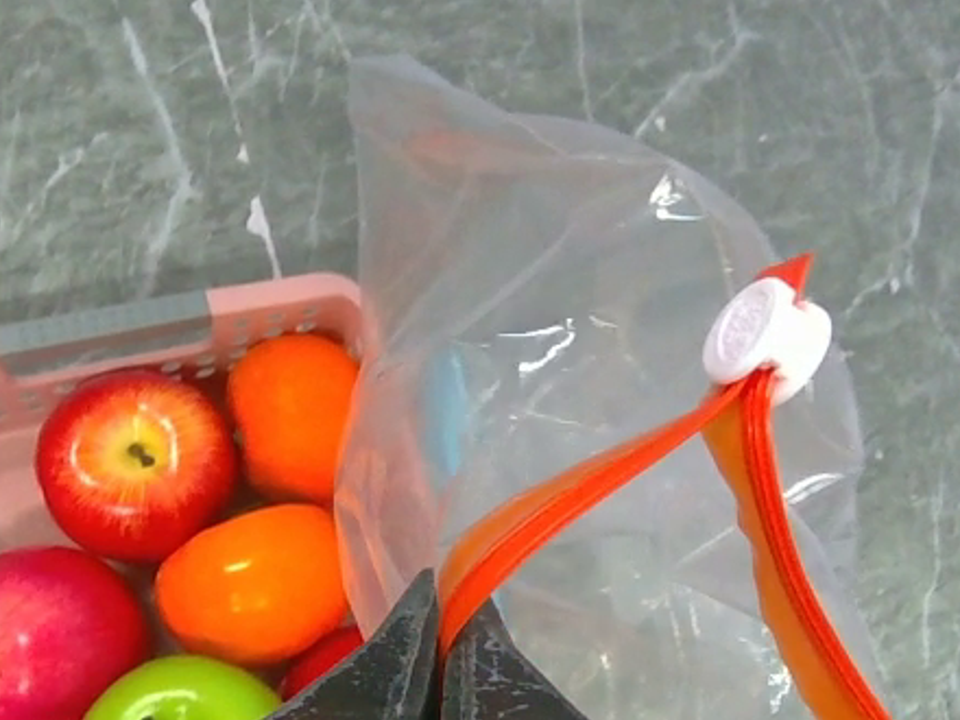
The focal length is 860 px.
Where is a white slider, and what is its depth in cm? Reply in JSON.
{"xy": [764, 330], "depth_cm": 11.2}
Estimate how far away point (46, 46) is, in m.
0.419
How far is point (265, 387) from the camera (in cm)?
35.3
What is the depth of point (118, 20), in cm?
43.3
